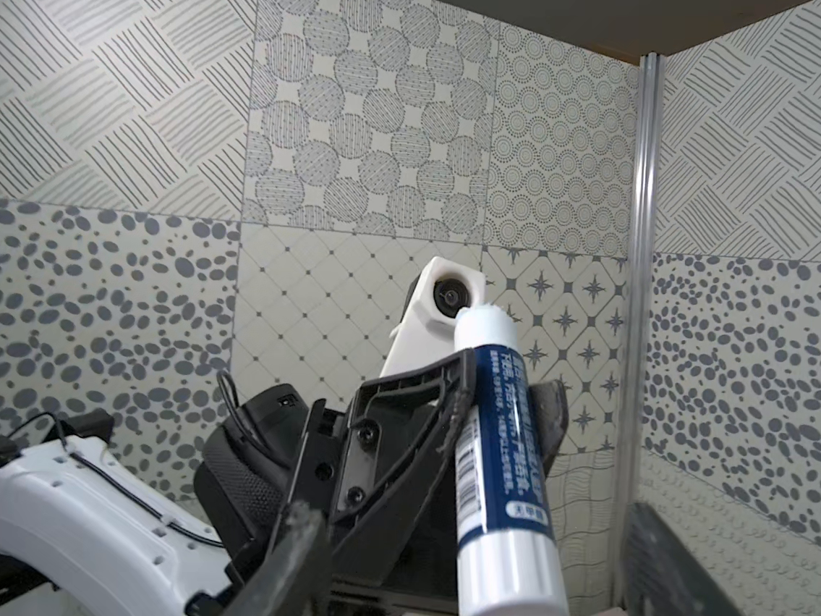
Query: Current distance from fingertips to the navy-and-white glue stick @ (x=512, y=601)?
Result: 0.025 m
